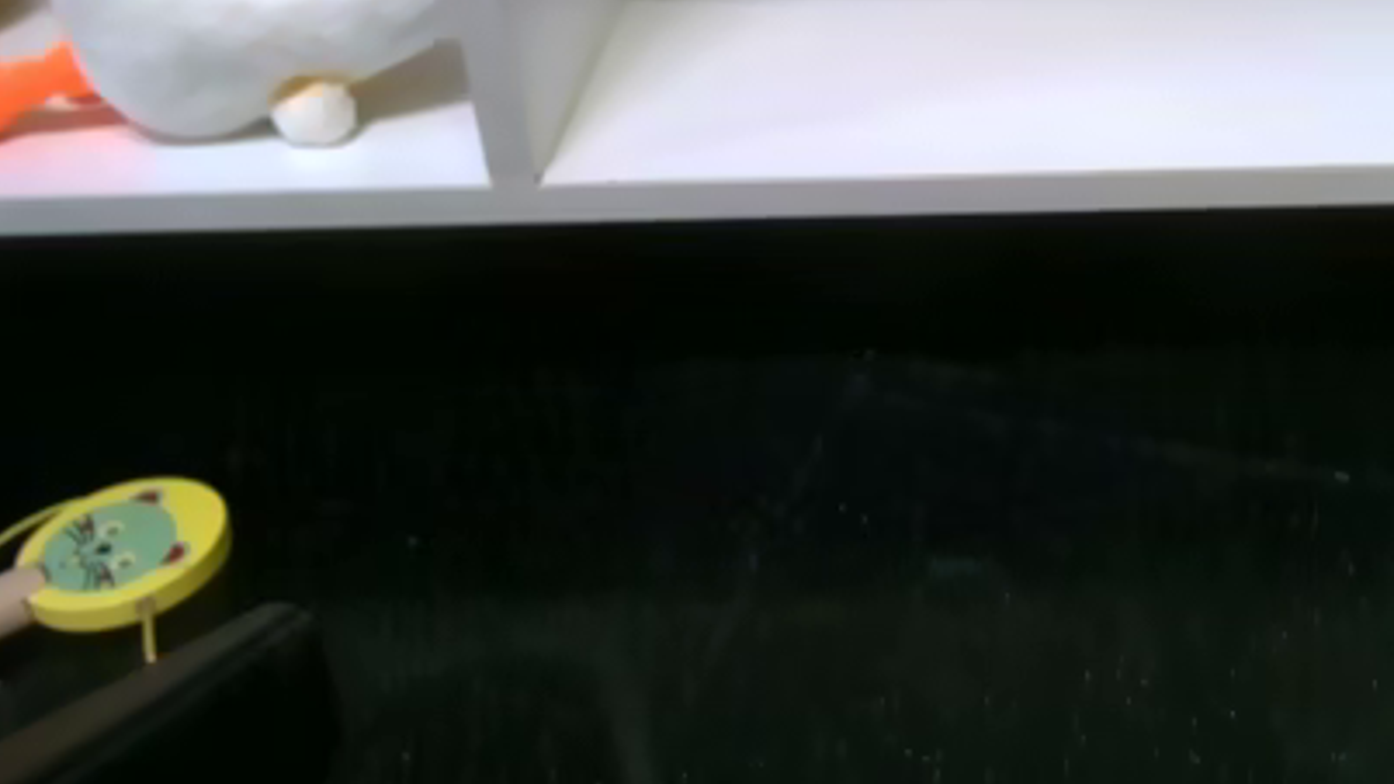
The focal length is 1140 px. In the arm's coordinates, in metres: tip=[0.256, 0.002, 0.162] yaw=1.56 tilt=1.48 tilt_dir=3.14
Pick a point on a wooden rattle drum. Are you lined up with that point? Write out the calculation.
Wooden rattle drum: at (126, 549)
Where the gripper would land, going straight down: below the image
Error right in the image ≈ -0.210 m
Error up in the image ≈ 0.142 m
Image right, in the arm's axes = (cos(yaw), sin(yaw)) = (cos(1.56), sin(1.56)) = (0.011, 1.000)
Image up, in the arm's axes = (-sin(yaw), cos(yaw)) = (-1.000, 0.011)
Move = error right × image right + error up × image up = -0.210 × (0.011, 1.000) + 0.142 × (-1.000, 0.011) = (-0.144, -0.208) m
New position = tip + move = (0.256, 0.002) + (-0.144, -0.208) = (0.112, -0.206) m
Distance to move = √((-0.144)² + (-0.208)²) = 0.253 m
Lined up (within 0.02 m)? 0.253 ≥ 0.02, so no
